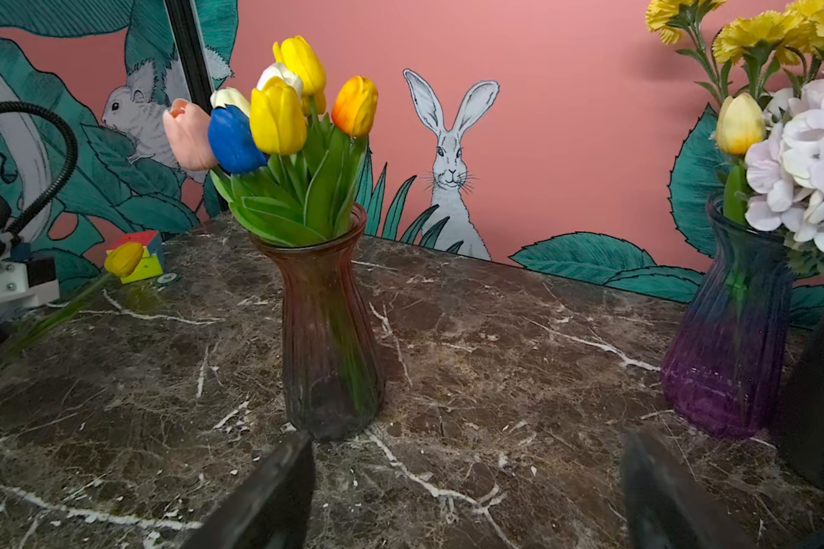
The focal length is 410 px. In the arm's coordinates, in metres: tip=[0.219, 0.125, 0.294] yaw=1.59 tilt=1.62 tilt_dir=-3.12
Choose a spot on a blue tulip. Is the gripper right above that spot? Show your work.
Blue tulip: at (230, 137)
Spot straight below the gripper: below the image
Offset right in the image ≈ -0.154 m
Offset up in the image ≈ 0.196 m
Image right, in the arm's axes = (cos(yaw), sin(yaw)) = (cos(1.59), sin(1.59)) = (-0.019, 1.000)
Image up, in the arm's axes = (-sin(yaw), cos(yaw)) = (-1.000, -0.019)
Move = offset right × image right + offset up × image up = -0.154 × (-0.019, 1.000) + 0.196 × (-1.000, -0.019) = (-0.193, -0.158) m
Goal = tip + move = (0.219, 0.125) + (-0.193, -0.158) = (0.026, -0.033) m
Distance to move = √((-0.193)² + (-0.158)²) = 0.249 m
Lined up (within 0.02 m)? 0.249 ≥ 0.02, so no
